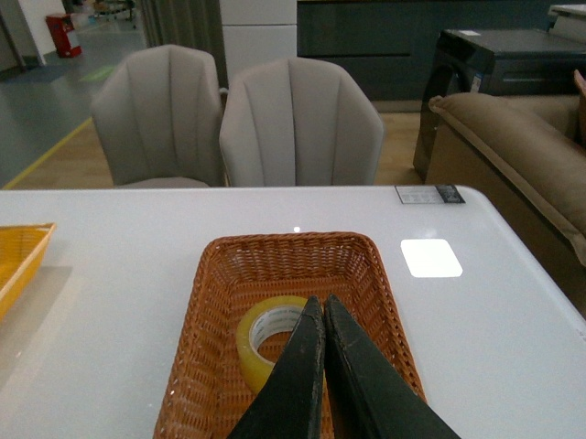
How far does the brown basket at pixel (x=197, y=347) sit from the point at (x=545, y=176)? I need it in mm.
Answer: approx. 1011 millimeters
What's the camera's distance to the brown basket at pixel (x=197, y=347)? I need it in mm.
Answer: approx. 400 millimeters
For this image, determine the depth of the point at (x=177, y=280). I need it in mm.
Answer: approx. 562 millimeters
